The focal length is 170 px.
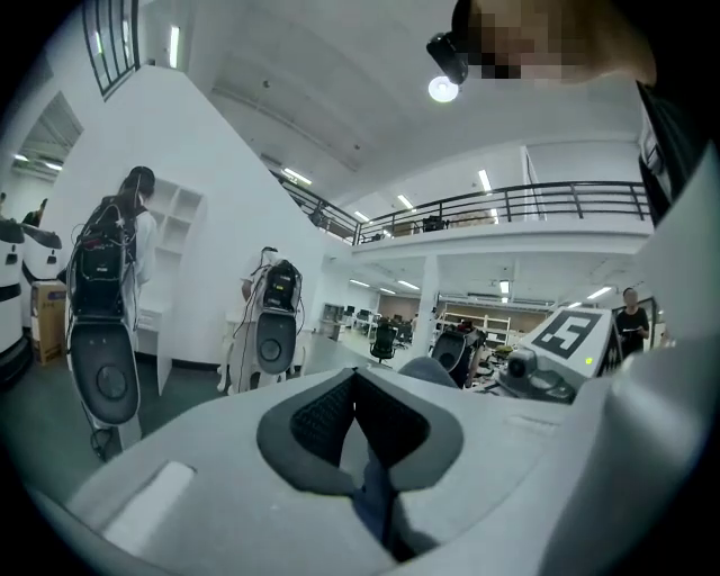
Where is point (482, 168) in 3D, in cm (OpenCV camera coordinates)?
(377.5, -353.8, 384.4)

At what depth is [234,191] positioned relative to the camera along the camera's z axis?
1.624 metres

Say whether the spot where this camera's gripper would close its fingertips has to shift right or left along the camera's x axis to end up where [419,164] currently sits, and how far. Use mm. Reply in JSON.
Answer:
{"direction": "right", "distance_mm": 1861}

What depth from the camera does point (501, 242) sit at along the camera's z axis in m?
2.228

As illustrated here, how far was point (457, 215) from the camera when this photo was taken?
3184 millimetres

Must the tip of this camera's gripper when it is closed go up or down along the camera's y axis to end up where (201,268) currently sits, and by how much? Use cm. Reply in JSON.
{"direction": "up", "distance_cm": 23.6}

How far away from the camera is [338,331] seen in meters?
5.858

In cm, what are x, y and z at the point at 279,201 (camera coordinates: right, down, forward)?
(-104.7, -113.6, 206.9)

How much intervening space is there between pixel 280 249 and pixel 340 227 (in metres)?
3.267

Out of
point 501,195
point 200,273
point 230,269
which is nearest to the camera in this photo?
point 200,273

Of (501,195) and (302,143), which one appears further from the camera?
(302,143)

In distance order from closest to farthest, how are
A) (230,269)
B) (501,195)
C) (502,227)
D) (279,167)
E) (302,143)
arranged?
1. (230,269)
2. (502,227)
3. (501,195)
4. (302,143)
5. (279,167)

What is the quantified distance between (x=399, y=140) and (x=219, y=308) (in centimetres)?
594.1

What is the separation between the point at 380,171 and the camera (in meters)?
5.194

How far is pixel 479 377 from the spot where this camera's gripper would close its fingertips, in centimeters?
305.1

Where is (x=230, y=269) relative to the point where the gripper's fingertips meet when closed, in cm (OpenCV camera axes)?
(-145.6, -23.5, 157.8)

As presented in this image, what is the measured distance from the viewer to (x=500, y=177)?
381.4cm

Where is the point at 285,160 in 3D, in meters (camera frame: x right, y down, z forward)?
(-2.766, -4.851, 5.450)

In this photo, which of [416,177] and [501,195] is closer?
[501,195]

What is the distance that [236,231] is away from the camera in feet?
5.593

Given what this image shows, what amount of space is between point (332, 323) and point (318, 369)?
3227mm

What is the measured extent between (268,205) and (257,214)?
0.206 meters

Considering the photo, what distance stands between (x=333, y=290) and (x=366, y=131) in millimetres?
5383

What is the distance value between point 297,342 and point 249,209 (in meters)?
1.709

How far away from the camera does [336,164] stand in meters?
5.585

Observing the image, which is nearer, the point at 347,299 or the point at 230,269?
the point at 230,269

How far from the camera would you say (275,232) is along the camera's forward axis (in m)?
2.064
